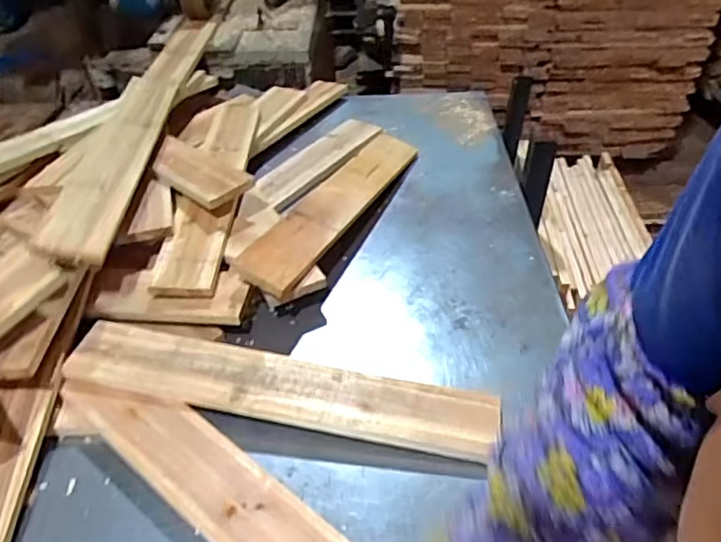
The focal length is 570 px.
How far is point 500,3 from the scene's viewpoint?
68.92 inches

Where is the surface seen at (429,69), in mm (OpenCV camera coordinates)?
(233, -681, 1918)

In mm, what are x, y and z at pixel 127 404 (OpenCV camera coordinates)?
(-252, 144, 612)

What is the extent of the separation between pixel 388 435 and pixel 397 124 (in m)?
0.717

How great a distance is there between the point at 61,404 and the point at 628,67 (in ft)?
6.087

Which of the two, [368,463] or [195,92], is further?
[195,92]

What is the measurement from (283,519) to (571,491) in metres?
0.280

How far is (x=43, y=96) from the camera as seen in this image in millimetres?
1511

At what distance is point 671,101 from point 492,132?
1112mm

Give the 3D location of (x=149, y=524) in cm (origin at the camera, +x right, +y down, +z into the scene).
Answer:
(-20.3, 24.3, 54.4)

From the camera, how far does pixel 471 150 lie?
3.510 feet

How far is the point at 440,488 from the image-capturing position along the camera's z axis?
56.5 centimetres

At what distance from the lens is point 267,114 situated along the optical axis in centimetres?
110.3

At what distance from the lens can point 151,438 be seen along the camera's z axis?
0.584 metres

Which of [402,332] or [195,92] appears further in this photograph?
[195,92]

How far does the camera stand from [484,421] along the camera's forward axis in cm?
60.3

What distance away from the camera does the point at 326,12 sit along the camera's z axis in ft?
5.341

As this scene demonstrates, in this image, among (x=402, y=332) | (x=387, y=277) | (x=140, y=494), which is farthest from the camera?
(x=387, y=277)

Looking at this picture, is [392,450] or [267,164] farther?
[267,164]

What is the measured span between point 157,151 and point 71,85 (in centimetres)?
84.9

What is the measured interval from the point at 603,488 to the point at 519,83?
2.880 ft

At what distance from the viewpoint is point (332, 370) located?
65.0 cm

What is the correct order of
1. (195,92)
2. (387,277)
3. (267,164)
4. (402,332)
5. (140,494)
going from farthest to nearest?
(195,92), (267,164), (387,277), (402,332), (140,494)
